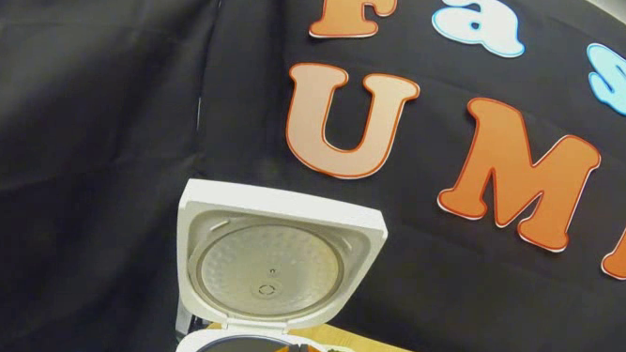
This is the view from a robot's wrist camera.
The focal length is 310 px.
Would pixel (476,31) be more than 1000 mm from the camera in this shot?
no
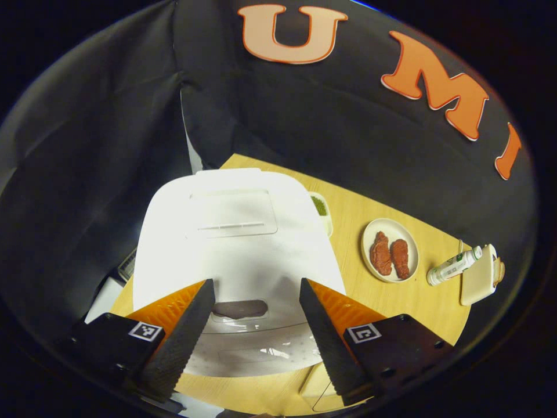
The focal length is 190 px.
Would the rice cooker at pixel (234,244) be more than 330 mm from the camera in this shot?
no
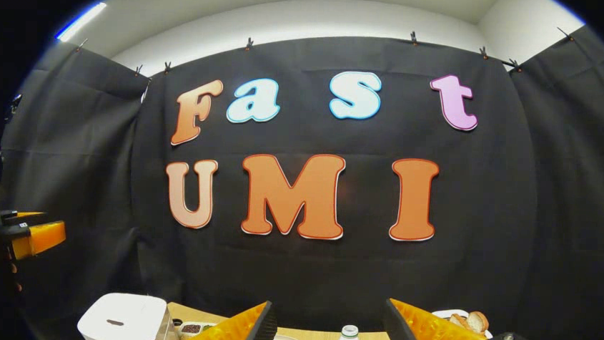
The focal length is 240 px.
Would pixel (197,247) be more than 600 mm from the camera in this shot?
yes
